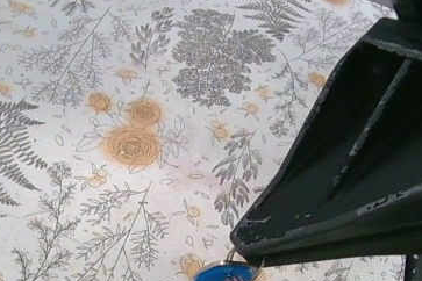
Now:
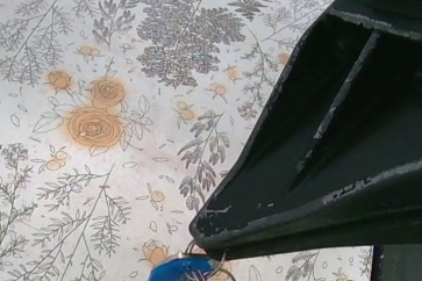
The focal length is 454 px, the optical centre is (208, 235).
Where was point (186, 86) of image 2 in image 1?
[219, 106]
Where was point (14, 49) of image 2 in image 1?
[57, 73]
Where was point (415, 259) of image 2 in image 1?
out of view
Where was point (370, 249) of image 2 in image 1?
[402, 263]
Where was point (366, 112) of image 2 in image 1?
[404, 134]
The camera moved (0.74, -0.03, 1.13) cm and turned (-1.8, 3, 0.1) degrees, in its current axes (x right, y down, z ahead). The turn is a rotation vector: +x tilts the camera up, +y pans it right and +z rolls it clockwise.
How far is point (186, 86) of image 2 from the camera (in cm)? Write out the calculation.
Same point in image 1: (219, 106)
Lens distortion: small
With the camera's turn undone = (219, 106) rotated by (1.8, -3, -0.1) degrees = (195, 90)
Shift in x = 195 - 186 = 9 px, too small to triangulate
Depth ≈ 39.1 cm
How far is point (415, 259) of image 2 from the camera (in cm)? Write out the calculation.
Same point in image 1: out of view, so can't triangulate
Depth ≈ 34.7 cm
